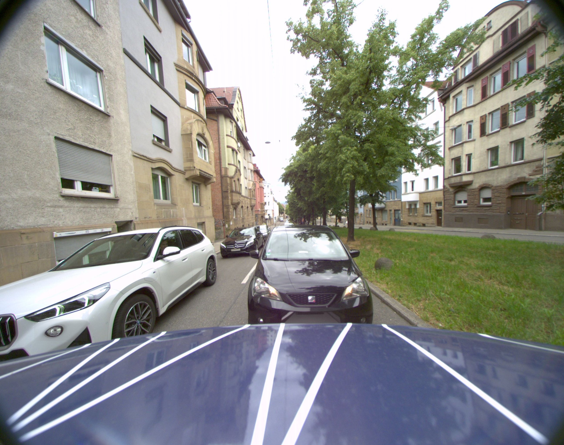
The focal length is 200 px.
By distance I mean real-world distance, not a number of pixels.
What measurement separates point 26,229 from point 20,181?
1.21 metres

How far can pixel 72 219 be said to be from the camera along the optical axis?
6113 mm

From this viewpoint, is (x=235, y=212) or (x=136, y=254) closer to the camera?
(x=136, y=254)

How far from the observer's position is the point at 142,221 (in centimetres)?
908

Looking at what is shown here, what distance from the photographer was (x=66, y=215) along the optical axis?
5.95 meters

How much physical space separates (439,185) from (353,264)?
27552 mm

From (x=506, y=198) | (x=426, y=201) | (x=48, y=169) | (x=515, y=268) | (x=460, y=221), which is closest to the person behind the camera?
(x=515, y=268)

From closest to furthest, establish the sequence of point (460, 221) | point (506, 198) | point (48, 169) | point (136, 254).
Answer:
point (136, 254) < point (48, 169) < point (506, 198) < point (460, 221)

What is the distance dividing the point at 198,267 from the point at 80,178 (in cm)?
571

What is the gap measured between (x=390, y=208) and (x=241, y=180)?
2643cm

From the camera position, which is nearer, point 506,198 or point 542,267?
point 542,267

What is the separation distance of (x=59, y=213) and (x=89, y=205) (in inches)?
36.1

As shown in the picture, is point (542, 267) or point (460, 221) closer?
point (542, 267)

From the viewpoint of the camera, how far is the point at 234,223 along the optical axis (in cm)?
2408

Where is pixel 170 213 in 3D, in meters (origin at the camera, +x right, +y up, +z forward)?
(-6.35, 0.66, 11.22)

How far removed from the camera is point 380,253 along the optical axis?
26.2ft

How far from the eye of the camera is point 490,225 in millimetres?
17954

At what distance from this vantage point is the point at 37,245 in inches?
204

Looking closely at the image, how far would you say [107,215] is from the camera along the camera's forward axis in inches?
288

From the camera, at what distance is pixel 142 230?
8921mm

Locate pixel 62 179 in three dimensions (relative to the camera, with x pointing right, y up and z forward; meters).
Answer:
(-6.68, 1.37, 6.01)

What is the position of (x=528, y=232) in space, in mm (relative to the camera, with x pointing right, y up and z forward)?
(18198, -588, 14689)

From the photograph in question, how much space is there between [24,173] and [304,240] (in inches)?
288
